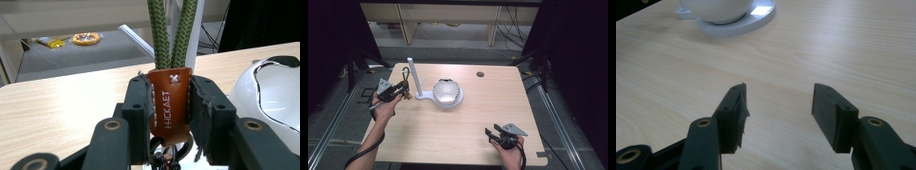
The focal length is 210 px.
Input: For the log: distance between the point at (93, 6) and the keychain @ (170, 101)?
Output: 140.1 cm
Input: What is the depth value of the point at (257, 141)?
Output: 6.2 cm
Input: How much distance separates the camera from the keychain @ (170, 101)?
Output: 9.9 cm
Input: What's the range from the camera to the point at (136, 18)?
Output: 148.2 cm
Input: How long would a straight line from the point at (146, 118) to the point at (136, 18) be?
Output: 149.0 cm
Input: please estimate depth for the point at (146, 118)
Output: 8.1 cm
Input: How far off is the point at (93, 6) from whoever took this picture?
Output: 134.1 cm
